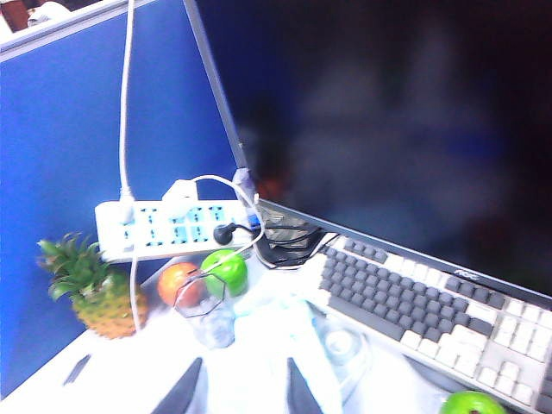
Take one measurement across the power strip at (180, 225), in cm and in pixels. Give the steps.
Real size ≈ 27.1 cm
Edges: (98, 233), (247, 220)
Size in pixels = √((247 - 98)² + (233 - 220)²) = 150 px
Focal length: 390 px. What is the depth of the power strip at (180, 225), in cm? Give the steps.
Distance = focal length · real size / size in pixels = 390 · 27.1 / 150 = 70.5 cm
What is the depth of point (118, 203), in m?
0.647
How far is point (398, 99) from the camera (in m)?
0.340
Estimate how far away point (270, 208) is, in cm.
59.7
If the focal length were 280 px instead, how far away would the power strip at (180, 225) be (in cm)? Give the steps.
Distance = focal length · real size / size in pixels = 280 · 27.1 / 150 = 50.6 cm
